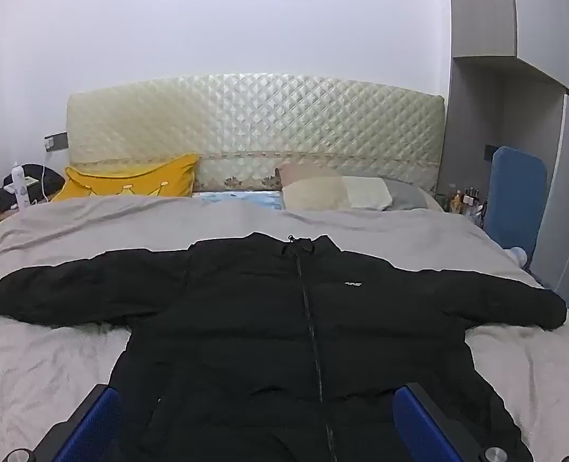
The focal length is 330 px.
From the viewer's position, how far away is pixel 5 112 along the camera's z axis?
1.212m

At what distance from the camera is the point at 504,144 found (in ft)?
4.719

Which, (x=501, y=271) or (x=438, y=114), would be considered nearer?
(x=501, y=271)

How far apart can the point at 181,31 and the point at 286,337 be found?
140.0 centimetres

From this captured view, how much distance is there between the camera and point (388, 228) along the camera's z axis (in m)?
1.013

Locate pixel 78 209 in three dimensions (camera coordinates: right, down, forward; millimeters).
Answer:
(-720, -105, 1003)

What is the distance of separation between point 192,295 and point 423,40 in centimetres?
159.0

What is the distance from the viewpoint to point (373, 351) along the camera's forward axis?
0.451 meters

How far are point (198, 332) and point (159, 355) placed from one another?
0.071 m

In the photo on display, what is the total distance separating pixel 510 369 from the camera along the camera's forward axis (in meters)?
0.463

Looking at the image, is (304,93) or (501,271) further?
(304,93)

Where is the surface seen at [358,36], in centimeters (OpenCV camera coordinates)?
(35.2, -92.4, 131.7)

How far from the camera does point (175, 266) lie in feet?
1.984

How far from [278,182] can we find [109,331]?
1.028 m

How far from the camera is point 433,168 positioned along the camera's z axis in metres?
1.488

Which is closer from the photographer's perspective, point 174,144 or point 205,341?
point 205,341

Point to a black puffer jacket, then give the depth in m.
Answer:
[263, 345], 0.455 m

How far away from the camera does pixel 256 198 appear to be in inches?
50.42
